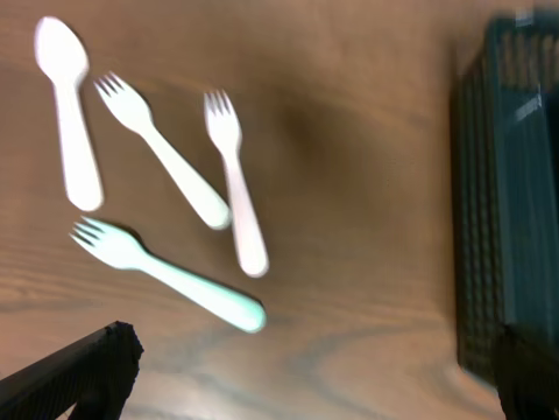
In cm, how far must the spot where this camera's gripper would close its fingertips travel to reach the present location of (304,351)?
20.8

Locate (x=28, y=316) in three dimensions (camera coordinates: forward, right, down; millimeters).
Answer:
(283, -179, 76)

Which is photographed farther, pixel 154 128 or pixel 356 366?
pixel 154 128

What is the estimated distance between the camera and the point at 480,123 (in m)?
0.278

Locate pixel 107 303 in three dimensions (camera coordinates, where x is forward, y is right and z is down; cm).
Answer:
(28.9, -12.6, 6.9)

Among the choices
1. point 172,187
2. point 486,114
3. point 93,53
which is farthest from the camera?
point 93,53

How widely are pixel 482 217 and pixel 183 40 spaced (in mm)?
291

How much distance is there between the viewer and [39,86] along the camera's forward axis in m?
0.324

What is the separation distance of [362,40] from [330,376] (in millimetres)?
300

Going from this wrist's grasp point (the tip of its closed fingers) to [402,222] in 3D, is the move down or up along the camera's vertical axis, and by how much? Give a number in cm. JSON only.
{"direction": "up", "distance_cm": 2.3}

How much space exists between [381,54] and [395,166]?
113mm

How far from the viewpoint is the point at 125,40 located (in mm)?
339

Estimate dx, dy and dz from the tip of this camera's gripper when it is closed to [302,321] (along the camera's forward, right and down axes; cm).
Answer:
(19.9, 1.1, 5.3)

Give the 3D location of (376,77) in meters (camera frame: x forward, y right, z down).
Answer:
(0.348, 0.091, -0.124)

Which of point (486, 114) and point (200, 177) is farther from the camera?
point (200, 177)

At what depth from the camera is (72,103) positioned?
31.9cm

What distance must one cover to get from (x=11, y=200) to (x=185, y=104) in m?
0.151

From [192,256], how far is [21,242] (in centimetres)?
12.5

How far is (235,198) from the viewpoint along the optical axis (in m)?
0.311

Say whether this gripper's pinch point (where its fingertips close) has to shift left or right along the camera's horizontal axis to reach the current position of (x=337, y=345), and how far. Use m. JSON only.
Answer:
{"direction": "right", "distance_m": 0.038}

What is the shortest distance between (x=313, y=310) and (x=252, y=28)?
0.843 ft

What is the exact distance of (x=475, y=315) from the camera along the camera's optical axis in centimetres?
26.3

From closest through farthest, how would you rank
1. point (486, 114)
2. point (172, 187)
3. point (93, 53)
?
point (486, 114), point (172, 187), point (93, 53)

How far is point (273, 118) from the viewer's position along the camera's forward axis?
1.088 feet

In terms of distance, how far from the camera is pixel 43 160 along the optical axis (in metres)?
0.310

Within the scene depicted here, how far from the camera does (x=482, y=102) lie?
0.913ft
